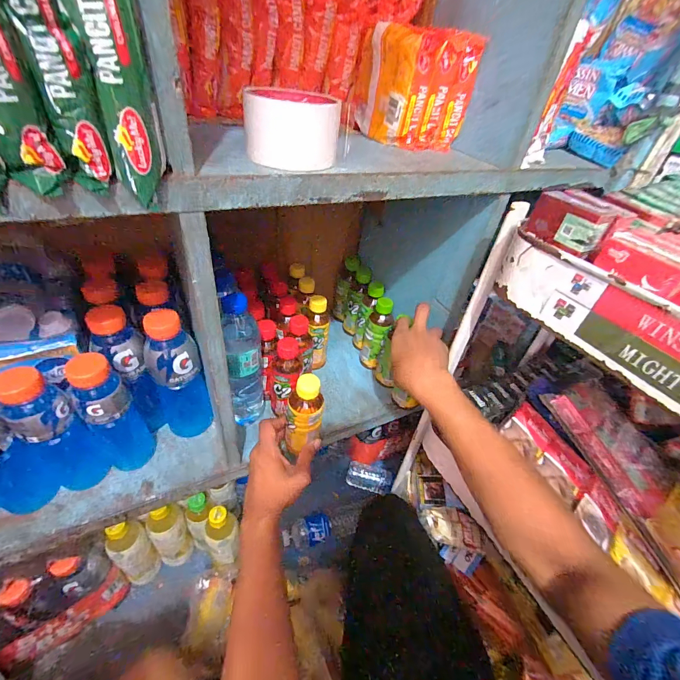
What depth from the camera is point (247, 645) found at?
1.057 ft

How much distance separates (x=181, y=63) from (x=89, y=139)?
22.9 cm

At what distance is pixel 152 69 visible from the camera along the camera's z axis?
0.667ft

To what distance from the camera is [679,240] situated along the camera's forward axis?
0.293m

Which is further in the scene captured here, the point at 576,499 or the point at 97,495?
the point at 97,495

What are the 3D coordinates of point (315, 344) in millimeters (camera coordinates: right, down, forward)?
(-43, 9, 611)

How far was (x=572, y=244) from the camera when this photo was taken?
286 millimetres

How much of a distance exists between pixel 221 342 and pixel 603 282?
0.340 m

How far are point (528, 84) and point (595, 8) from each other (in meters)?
0.378

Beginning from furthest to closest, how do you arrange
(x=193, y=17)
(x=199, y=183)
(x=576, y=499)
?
1. (x=576, y=499)
2. (x=193, y=17)
3. (x=199, y=183)

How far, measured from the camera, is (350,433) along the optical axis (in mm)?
579

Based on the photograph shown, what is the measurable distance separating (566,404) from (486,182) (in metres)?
0.306

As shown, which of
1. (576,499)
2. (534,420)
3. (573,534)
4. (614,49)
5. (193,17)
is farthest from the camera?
(614,49)

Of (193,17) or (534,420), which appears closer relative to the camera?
(193,17)

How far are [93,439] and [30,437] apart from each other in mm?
70

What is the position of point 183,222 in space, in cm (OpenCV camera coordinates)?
(-12.0, -9.0, 26.2)

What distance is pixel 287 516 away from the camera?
77.0cm

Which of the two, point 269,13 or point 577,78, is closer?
point 269,13

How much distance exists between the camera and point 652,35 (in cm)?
46.2

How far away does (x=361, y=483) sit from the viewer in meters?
0.837

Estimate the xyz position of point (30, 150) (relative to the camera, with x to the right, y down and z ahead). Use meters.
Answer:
(-0.171, -0.105, 0.189)

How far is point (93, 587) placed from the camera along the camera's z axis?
22.66 inches
